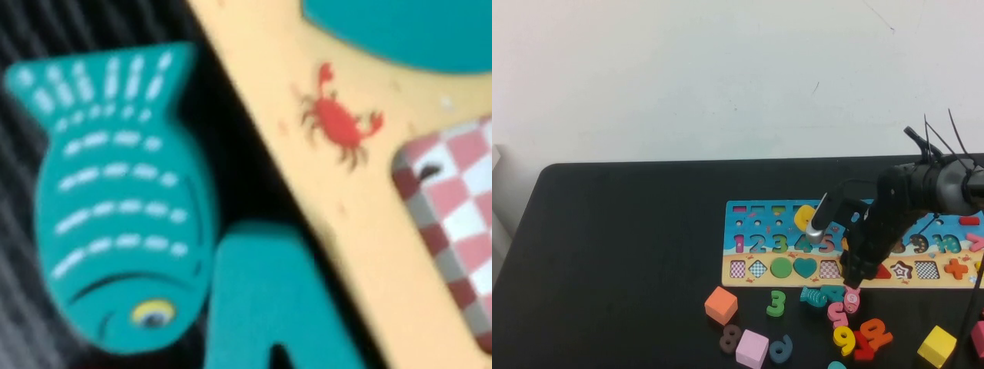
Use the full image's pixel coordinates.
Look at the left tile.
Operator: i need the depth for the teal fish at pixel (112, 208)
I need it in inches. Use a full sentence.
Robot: The teal fish at pixel (112, 208) sits 4.1 inches from the camera.
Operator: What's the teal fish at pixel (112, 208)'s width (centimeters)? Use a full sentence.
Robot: To fit around the teal fish at pixel (112, 208), the fingers should spread 2.3 centimeters.
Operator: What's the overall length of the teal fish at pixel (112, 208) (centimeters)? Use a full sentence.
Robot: At its longest, the teal fish at pixel (112, 208) measures roughly 3.9 centimeters.
